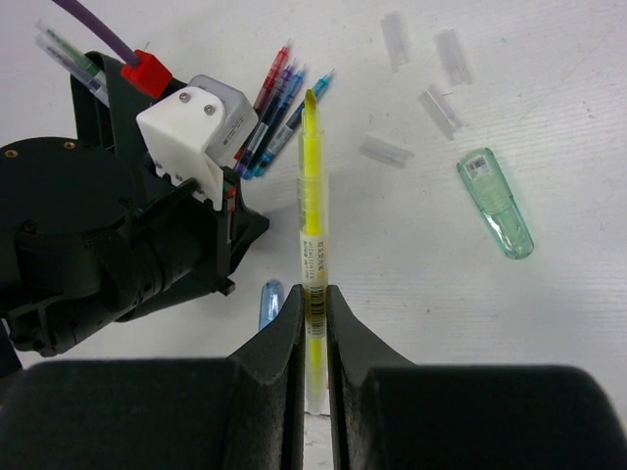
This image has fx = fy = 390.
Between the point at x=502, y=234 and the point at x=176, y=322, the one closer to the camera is the point at x=502, y=234.
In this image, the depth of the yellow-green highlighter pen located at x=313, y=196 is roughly 0.120 m.
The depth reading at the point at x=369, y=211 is 0.334 m.
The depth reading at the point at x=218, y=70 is 0.396 m.
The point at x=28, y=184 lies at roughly 0.158 m from the camera.
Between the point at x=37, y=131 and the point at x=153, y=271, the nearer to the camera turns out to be the point at x=153, y=271.
